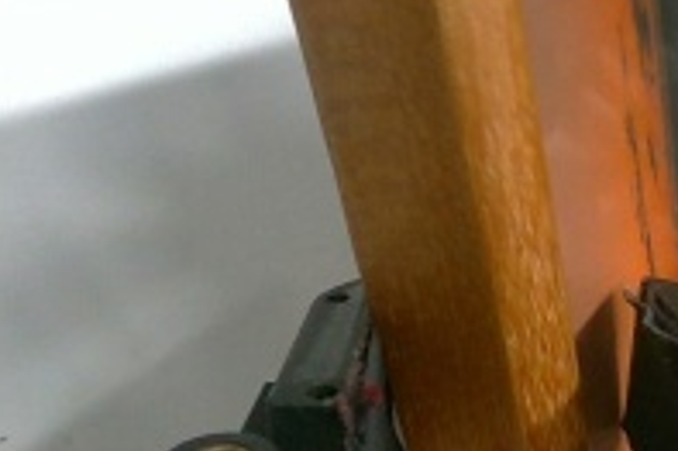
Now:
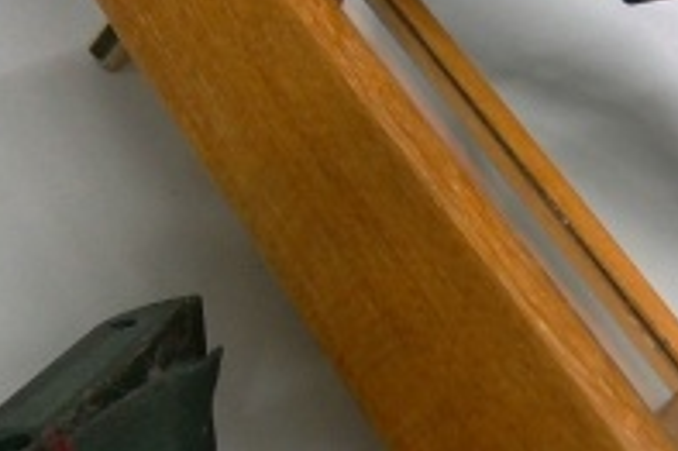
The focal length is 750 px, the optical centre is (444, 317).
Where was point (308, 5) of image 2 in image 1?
moved
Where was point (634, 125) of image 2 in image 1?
hidden
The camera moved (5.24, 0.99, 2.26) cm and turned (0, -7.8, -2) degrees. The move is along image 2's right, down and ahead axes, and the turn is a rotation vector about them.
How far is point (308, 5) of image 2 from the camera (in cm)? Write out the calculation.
Same point in image 1: it moved, so can't triangulate
Depth by eye ~ 8.0 cm
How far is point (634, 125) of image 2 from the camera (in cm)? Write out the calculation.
Same point in image 1: hidden, so can't triangulate
Depth by eye ~ 24.5 cm
